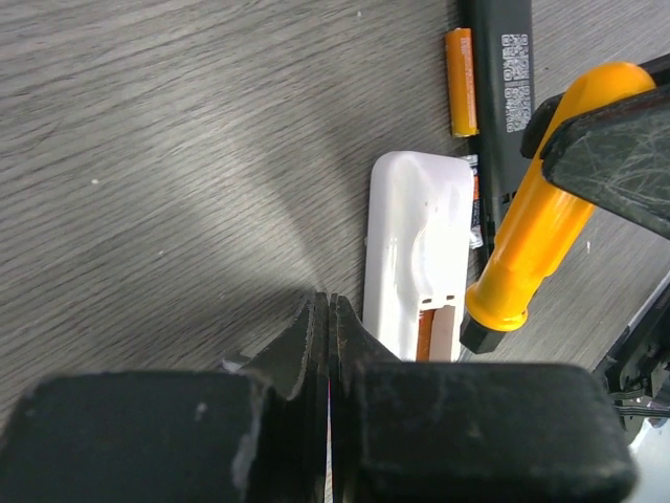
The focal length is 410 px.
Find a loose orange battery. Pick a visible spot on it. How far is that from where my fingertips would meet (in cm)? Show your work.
Where the fingertips would meet: at (326, 304), depth ~ 14.9 cm
Loose orange battery: at (460, 68), depth ~ 17.0 cm
Forward = object depth - fingertip depth = 17.0 - 14.9 = 2.1 cm
Right of the fingertips ~ 5.5 cm
Down from the fingertips ~ -9.5 cm
Distance = sqrt(forward**2 + right**2 + down**2) = sqrt(2.1**2 + 5.5**2 + (-9.5)**2) = 11.2 cm
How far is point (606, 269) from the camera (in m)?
0.290
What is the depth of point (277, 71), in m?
0.134
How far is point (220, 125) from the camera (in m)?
0.126
